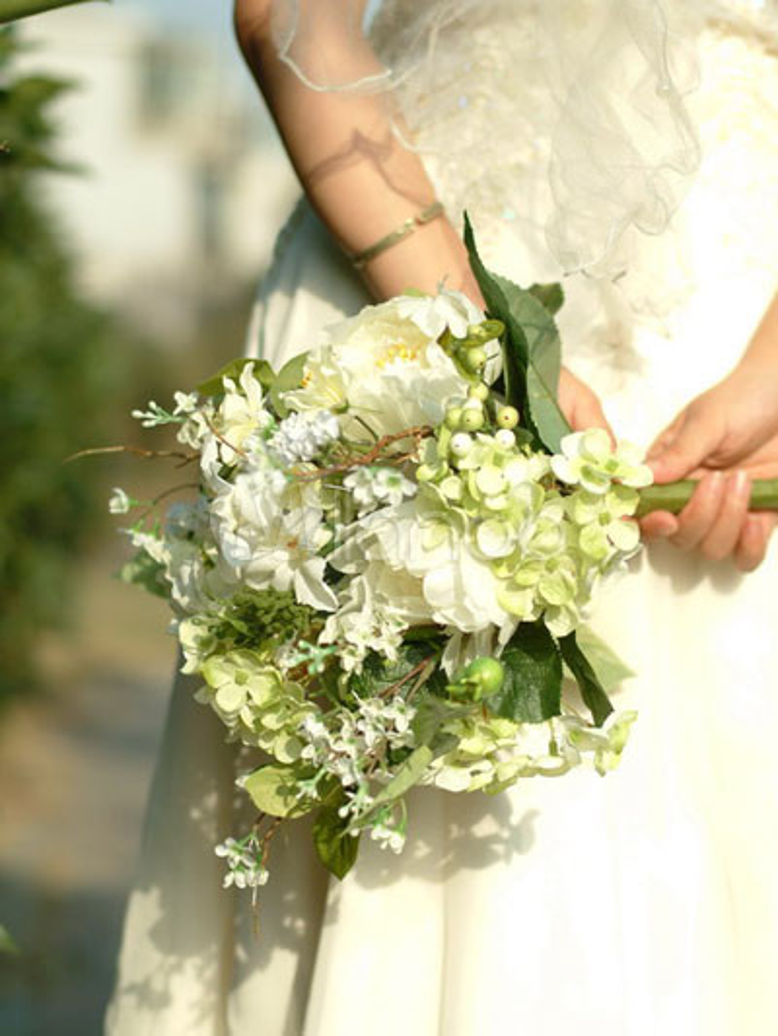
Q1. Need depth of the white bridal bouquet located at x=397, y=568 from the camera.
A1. 1012 mm

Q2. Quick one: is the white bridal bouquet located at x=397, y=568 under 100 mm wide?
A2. no

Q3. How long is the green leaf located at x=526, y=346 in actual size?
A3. 128 mm

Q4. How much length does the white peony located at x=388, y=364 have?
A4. 104 mm

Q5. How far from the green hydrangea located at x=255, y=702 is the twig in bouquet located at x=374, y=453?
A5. 143 mm

